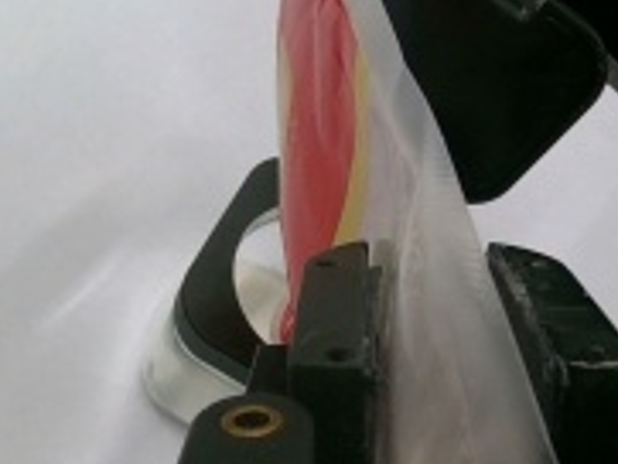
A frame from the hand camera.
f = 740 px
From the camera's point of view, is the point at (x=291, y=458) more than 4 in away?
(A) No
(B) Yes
A
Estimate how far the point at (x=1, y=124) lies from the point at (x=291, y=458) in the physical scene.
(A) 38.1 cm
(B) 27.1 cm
B
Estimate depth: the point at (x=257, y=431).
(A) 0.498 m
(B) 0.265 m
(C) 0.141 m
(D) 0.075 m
D
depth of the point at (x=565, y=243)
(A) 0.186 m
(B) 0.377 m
B
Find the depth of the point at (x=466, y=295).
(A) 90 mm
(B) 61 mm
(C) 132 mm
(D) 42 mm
A
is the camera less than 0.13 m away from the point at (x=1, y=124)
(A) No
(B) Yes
A
